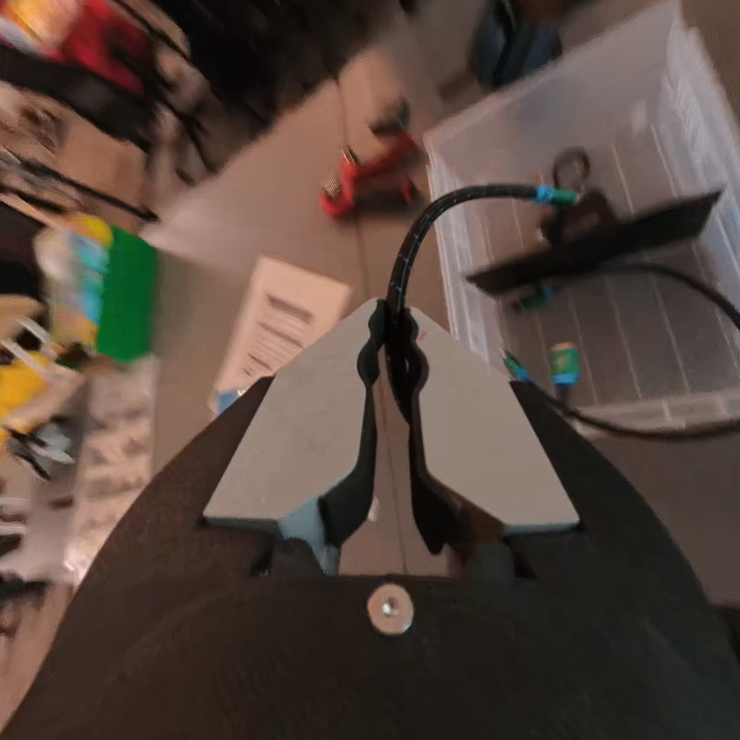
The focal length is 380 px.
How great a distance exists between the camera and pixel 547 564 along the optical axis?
0.193 ft

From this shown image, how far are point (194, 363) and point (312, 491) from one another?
2.459ft

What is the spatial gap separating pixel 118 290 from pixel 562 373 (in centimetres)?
86.2

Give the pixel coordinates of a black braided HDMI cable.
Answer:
[427,219]

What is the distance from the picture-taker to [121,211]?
9.792ft

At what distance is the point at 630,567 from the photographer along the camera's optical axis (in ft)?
0.189

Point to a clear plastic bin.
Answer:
(678,93)

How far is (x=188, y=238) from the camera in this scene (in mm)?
829

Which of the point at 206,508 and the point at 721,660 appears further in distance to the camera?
the point at 206,508

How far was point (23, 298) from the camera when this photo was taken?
38.02 inches

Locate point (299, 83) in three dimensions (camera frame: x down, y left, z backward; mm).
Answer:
(-1394, 333, -1779)

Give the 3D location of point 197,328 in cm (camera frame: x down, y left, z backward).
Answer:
(-8.6, 33.0, -76.2)

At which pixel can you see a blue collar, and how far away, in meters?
(555, 196), 0.253 meters

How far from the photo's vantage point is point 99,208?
3250 millimetres

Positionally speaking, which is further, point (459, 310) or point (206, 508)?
point (459, 310)

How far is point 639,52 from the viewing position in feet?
0.905

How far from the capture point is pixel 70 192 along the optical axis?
12.242 feet

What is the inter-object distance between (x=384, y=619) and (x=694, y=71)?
1.296 feet

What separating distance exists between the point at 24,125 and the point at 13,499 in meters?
4.482

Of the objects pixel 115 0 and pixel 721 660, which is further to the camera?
pixel 115 0

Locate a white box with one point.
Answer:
(284, 320)
